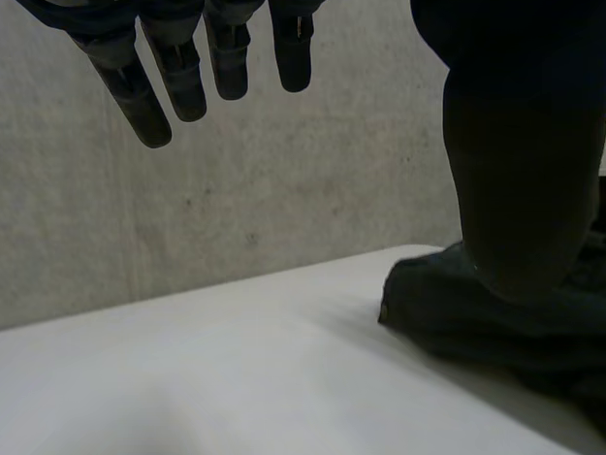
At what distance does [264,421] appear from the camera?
0.980 ft

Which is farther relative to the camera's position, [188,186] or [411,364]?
[188,186]

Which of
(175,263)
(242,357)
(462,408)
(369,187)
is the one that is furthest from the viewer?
(369,187)

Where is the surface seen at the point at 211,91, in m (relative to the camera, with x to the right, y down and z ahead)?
(-0.155, -0.231, 0.648)

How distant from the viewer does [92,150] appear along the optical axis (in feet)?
1.842

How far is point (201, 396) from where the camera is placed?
0.335 m

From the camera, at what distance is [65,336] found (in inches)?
19.03

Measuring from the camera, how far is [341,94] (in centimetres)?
80.3

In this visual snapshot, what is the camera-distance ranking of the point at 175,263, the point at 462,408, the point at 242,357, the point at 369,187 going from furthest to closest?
the point at 369,187 > the point at 175,263 > the point at 242,357 > the point at 462,408

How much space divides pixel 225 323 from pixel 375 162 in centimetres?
53.4

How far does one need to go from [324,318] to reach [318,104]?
0.459 metres

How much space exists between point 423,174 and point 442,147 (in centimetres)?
9.8

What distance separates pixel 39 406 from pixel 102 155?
364 mm

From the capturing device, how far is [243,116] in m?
0.687

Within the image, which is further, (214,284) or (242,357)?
(214,284)

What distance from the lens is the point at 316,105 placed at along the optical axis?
2.527 ft

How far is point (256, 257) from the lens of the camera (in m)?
0.727

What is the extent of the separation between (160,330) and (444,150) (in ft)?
2.702

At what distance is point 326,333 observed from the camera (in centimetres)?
45.6

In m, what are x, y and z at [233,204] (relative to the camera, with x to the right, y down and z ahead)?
(-0.126, -0.042, 0.691)

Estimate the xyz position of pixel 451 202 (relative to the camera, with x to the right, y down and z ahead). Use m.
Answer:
(0.404, -0.069, 1.034)

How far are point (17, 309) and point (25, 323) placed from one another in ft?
0.072
